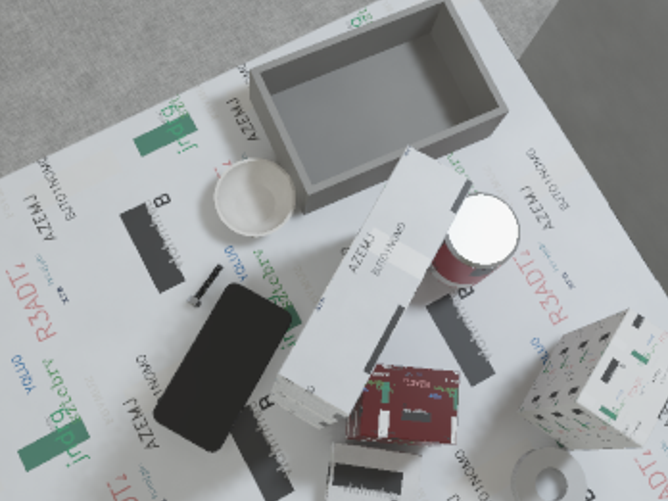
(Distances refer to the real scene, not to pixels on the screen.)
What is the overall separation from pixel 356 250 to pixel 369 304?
40 millimetres

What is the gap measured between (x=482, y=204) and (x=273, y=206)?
0.222 meters

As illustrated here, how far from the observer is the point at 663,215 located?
152.8 cm

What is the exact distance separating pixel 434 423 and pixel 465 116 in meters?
0.357

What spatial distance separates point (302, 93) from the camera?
1026 millimetres

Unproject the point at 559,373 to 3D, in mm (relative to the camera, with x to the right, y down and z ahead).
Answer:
(211, 114, 910)

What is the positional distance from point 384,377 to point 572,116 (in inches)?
36.69

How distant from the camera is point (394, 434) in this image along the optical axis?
32.92 inches

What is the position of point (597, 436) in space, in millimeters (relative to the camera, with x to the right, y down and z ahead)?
(231, 163, 858)

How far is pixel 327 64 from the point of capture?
1006 millimetres

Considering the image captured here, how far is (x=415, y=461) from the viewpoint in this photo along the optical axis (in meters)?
0.933

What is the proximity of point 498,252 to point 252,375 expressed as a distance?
0.878 feet

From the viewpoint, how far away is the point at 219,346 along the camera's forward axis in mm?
956

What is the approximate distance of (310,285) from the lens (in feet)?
3.233

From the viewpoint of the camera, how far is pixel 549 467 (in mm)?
950

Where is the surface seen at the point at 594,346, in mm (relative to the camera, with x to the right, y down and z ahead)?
(228, 84, 854)

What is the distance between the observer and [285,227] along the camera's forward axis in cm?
99.6
